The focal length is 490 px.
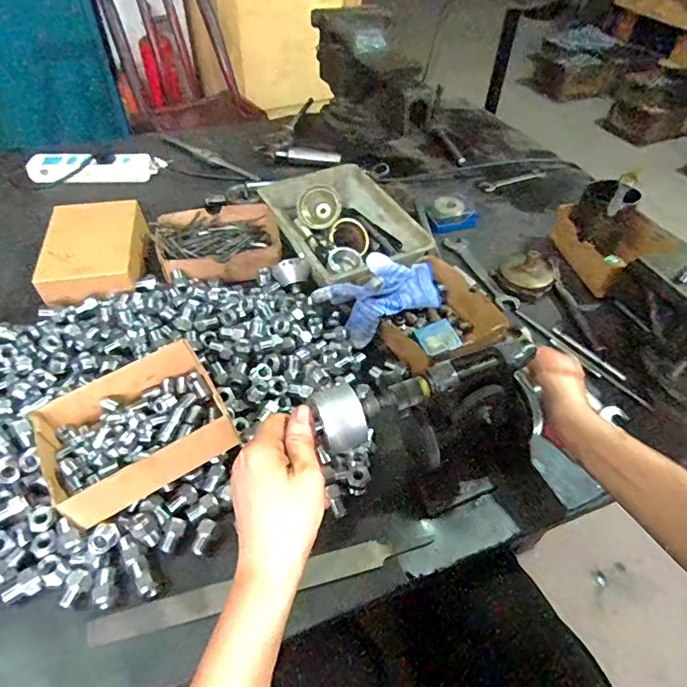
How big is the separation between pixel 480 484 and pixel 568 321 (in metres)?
0.32

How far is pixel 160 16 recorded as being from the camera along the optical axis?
170.9 centimetres

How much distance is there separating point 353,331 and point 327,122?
0.68 meters

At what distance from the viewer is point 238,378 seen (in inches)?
21.58

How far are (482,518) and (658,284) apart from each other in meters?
0.36

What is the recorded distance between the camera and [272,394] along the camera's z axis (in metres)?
0.54

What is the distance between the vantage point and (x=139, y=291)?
657 mm

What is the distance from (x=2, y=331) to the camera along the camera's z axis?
592mm

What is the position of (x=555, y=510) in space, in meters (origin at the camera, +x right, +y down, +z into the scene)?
(0.213, 0.169, 0.495)

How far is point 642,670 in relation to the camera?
93.7 cm

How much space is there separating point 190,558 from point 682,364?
577 mm

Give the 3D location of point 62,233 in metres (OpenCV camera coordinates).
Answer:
(-0.387, -0.152, 0.676)

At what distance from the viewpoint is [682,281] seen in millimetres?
570

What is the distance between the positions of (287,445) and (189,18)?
2040 millimetres

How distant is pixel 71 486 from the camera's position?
1.413 feet

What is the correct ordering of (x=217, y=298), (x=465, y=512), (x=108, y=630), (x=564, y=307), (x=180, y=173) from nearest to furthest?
(x=108, y=630)
(x=465, y=512)
(x=217, y=298)
(x=564, y=307)
(x=180, y=173)

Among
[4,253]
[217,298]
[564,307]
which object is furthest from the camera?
[4,253]

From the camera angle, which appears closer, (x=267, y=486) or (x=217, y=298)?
(x=267, y=486)

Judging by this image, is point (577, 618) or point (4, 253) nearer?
point (4, 253)

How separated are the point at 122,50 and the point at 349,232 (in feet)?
4.95

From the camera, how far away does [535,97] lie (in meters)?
2.42

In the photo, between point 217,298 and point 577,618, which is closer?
point 217,298

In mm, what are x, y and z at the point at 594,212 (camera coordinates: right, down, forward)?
(381, -199, 744)
